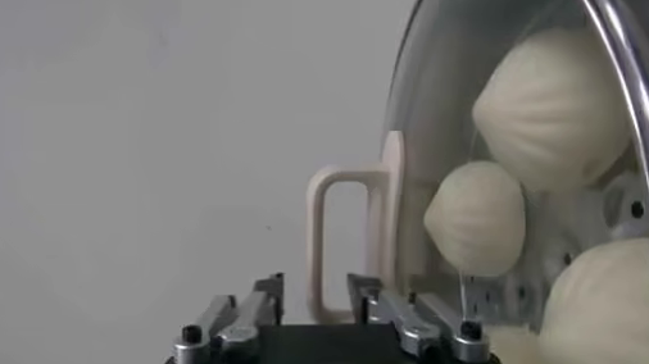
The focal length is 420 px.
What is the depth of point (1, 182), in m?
0.545
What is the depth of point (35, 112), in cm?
52.9
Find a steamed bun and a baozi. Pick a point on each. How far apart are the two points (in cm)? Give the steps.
Steamed bun: at (476, 217), depth ≈ 26.1 cm
Baozi: at (598, 331), depth ≈ 13.7 cm
Offset across the image ≈ 3.1 cm
Depth offset = 26.1 - 13.7 = 12.4 cm
Distance = sqrt(offset across the image^2 + depth offset^2) = sqrt(3.1^2 + 12.4^2) = 12.8 cm
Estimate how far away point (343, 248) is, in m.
0.543
